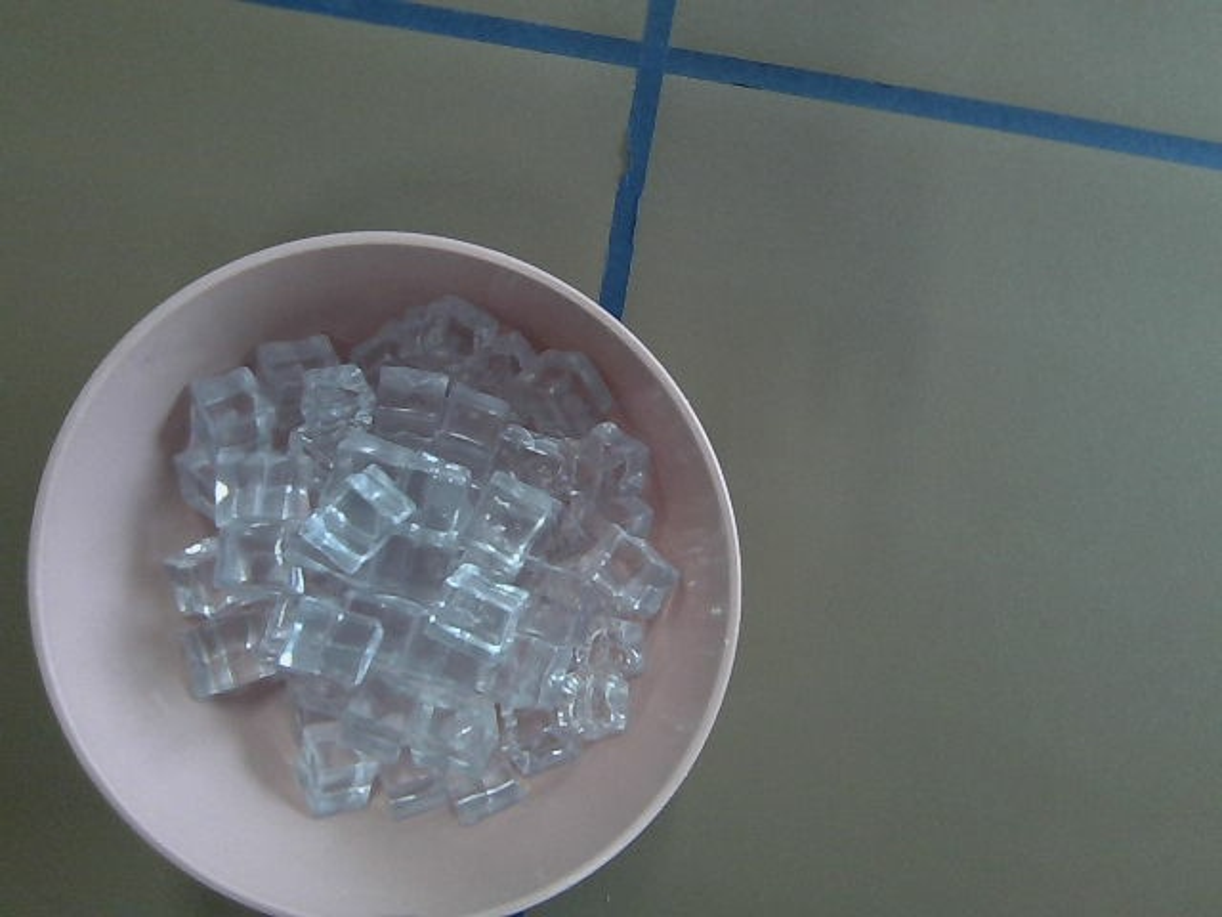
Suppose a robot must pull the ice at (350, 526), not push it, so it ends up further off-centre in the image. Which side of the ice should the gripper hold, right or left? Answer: Left.
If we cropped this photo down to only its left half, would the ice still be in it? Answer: Yes.
